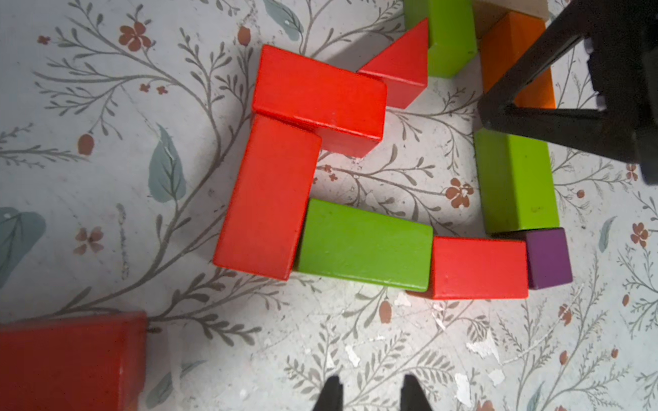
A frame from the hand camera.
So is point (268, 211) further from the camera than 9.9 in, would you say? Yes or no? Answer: No
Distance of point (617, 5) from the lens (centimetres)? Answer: 10.3
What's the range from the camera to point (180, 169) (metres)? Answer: 0.161
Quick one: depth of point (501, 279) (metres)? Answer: 0.163
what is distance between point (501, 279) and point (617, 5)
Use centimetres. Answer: 11.6
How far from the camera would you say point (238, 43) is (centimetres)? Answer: 17.6
